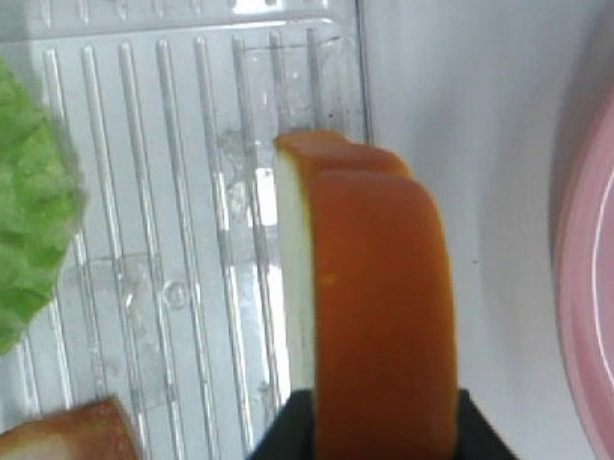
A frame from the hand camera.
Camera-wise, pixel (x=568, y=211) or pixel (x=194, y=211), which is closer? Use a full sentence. Checking pixel (x=568, y=211) against pixel (x=194, y=211), the one with less depth is pixel (x=568, y=211).
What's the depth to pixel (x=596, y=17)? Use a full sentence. The distance from the camera to pixel (x=596, y=17) is 213mm.
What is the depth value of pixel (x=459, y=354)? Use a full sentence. From the lens, pixel (x=459, y=354) is about 232mm away.
